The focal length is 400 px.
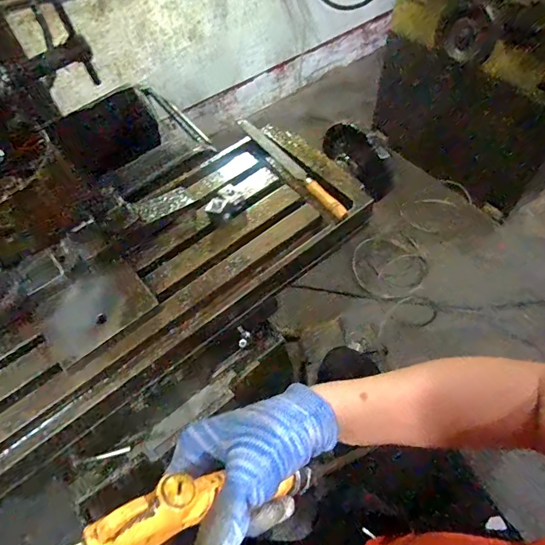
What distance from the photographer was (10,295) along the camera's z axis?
477mm

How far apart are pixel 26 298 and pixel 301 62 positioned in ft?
6.376

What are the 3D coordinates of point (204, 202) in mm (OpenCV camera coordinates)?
(-99, -102, 589)

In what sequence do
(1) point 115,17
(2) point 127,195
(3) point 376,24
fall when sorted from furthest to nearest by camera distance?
1. (3) point 376,24
2. (1) point 115,17
3. (2) point 127,195

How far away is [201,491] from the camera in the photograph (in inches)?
8.29

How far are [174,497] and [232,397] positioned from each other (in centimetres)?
44.9

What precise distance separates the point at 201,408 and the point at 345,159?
0.476 m

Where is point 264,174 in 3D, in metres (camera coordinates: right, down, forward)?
(-0.012, -0.155, 0.637)

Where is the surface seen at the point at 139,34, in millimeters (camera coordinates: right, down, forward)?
(-490, -877, 1483)

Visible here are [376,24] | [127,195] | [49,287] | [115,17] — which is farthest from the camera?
[376,24]

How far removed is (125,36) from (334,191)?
1.287 metres

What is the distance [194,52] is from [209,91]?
18.8 centimetres

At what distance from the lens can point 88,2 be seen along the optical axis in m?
1.331

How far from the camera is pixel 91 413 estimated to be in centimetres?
53.4

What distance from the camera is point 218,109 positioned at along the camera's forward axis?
190.7 centimetres

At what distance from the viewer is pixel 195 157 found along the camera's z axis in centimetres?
64.8

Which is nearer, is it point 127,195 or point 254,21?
point 127,195

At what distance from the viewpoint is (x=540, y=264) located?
0.628 m

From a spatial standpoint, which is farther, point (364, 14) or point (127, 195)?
point (364, 14)

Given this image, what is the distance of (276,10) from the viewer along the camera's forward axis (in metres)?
1.755

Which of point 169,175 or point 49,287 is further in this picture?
point 169,175

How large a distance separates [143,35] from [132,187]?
1.195m

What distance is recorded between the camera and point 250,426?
0.777ft
